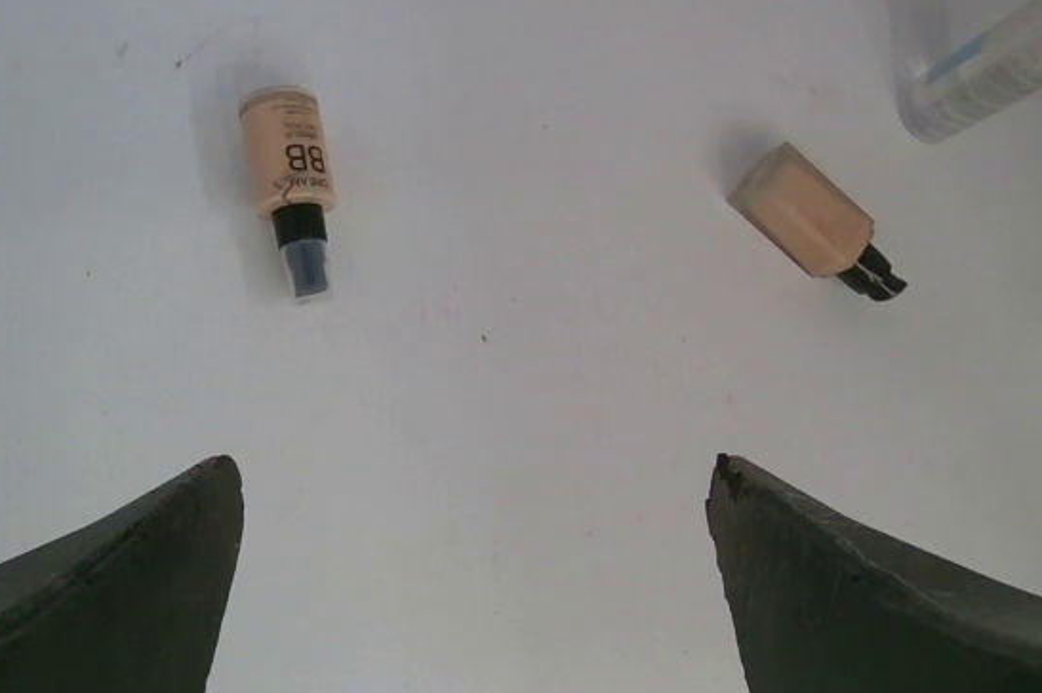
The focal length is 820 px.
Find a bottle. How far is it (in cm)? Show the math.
Location: (1041, 44)
Edges: (998, 22), (1034, 89)
Apparent size = sqrt((1034 - 998)^2 + (89 - 22)^2) = 76 px
Physical size: about 3.9 cm
Distance = focal length * physical size / apparent size = 820 * 3.9 / 76 = 42.1 cm
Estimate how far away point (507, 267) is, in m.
0.413
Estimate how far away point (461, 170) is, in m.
0.415
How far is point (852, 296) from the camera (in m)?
0.454
